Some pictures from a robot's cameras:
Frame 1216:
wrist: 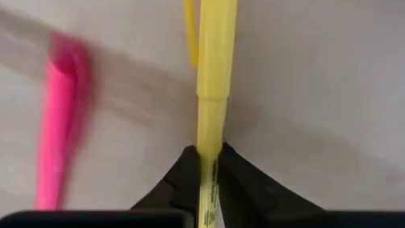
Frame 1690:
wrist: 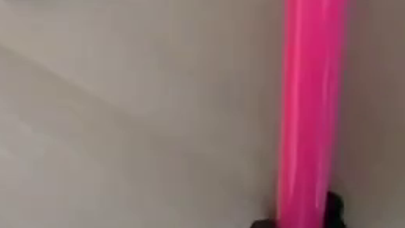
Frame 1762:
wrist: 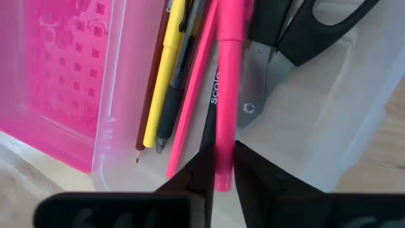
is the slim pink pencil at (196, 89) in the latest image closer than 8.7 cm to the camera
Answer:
no
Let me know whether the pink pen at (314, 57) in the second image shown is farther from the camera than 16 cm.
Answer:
no
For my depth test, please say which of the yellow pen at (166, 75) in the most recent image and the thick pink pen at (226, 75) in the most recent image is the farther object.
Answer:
Of the yellow pen at (166, 75) in the most recent image and the thick pink pen at (226, 75) in the most recent image, the more distant from the viewpoint is the yellow pen.
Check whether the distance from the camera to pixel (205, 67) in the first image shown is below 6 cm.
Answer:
no
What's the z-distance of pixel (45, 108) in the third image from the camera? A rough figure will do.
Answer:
The depth of pixel (45, 108) in the third image is 20 cm.
